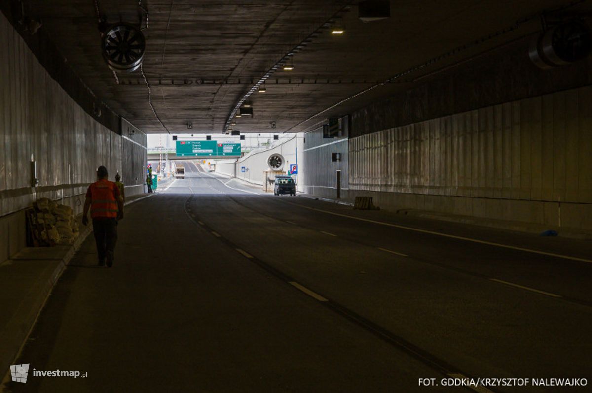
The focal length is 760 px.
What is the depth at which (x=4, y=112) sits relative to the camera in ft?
47.7

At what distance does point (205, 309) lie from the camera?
9906mm

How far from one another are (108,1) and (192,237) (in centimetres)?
721

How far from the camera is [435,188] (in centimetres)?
3647

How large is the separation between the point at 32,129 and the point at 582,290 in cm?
1349

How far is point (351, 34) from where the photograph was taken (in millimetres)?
24250

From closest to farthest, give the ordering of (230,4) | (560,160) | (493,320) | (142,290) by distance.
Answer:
(493,320) → (142,290) → (230,4) → (560,160)

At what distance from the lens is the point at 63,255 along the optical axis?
617 inches

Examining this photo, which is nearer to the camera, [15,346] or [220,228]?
[15,346]

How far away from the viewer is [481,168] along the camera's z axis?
3064cm

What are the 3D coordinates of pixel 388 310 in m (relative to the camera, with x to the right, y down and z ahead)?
(1.19, 1.47, 9.73)

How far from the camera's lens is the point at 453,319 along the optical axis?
9039mm

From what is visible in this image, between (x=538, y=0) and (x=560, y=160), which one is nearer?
(x=538, y=0)

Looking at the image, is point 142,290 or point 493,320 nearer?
point 493,320

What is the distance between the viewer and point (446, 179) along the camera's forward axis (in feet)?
115

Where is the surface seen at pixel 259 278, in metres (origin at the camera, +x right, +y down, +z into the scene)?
(-0.63, 1.41, 13.02)

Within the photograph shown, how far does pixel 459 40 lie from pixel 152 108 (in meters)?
27.3

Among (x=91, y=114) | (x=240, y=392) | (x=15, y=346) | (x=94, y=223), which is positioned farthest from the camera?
(x=91, y=114)

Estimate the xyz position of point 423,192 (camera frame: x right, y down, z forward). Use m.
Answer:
(6.47, -0.21, 38.44)

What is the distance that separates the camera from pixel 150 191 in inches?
2945

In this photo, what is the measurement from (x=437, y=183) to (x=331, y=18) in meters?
16.5

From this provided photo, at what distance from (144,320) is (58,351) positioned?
5.78 ft

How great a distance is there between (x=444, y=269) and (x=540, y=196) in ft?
41.3
